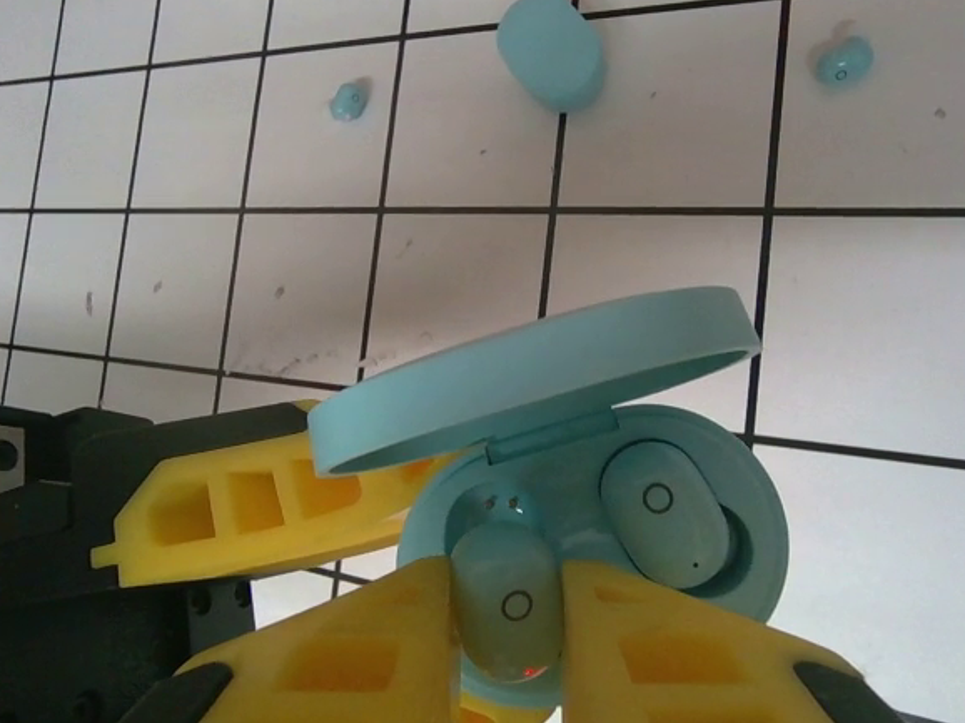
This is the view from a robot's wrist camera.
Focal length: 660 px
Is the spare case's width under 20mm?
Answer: No.
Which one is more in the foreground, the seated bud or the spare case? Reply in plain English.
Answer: Closer: the seated bud
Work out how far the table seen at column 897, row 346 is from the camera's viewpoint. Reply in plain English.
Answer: I'd say 266mm.
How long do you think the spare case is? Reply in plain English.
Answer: Approximately 61mm.
